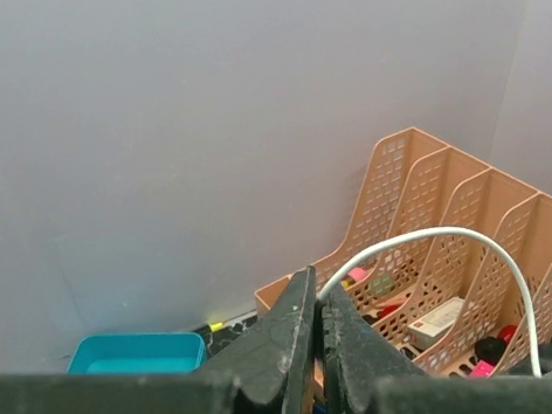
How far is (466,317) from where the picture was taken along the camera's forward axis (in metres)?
0.694

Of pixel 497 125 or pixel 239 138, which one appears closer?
pixel 239 138

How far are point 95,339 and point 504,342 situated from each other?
61.7 centimetres

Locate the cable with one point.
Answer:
(447, 229)

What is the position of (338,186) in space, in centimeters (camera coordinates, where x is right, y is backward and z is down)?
(10.7, -84.8, -3.4)

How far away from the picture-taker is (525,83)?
0.852 meters

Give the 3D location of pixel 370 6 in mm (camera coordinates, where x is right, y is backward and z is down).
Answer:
(134, -708, -282)

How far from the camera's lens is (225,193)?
0.758m

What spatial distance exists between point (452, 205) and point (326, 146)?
21.8cm

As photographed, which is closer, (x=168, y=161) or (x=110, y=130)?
(x=110, y=130)

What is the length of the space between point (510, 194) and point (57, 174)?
598mm

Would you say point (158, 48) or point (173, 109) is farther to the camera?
point (173, 109)

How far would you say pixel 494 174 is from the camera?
0.701m

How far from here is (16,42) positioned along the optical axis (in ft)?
1.832

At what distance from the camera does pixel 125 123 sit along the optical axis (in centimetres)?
64.7

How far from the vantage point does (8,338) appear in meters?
0.718

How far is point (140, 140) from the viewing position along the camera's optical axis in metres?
0.665
